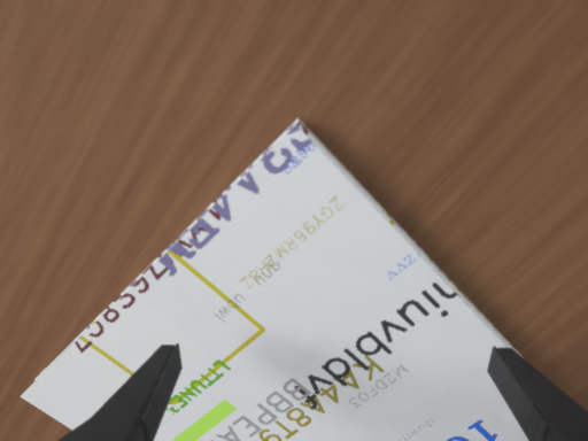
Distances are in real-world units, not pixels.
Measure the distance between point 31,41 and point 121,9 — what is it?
2.9 cm

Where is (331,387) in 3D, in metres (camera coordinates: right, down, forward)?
(0.014, 0.063, 0.147)

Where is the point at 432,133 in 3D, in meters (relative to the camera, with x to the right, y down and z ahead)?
(0.043, -0.027, 0.122)

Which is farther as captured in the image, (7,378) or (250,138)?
(7,378)

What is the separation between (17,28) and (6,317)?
4.07 inches

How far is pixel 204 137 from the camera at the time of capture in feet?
0.404

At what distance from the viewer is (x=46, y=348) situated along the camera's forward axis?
0.504ft

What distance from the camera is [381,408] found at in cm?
15.0

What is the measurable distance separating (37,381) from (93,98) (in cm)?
10.8

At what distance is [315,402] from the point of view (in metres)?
0.149

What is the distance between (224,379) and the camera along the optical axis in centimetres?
14.6

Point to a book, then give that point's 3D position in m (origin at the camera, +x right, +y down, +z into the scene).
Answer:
(294, 322), at (0.000, 0.035, 0.136)

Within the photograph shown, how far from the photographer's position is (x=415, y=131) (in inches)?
4.79

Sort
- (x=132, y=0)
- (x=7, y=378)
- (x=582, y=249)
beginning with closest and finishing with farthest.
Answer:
(x=132, y=0), (x=582, y=249), (x=7, y=378)

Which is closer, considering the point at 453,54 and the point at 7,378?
the point at 453,54

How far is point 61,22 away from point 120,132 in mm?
33

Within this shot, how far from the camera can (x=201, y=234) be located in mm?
125

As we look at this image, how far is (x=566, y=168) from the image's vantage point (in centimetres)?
12.5
